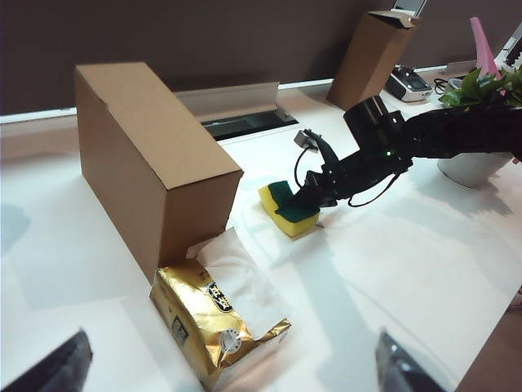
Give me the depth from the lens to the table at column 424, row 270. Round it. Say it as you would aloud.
twenty-five inches
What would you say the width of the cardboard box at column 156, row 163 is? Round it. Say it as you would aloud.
ten inches
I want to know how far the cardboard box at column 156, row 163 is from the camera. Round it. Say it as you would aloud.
fourteen inches
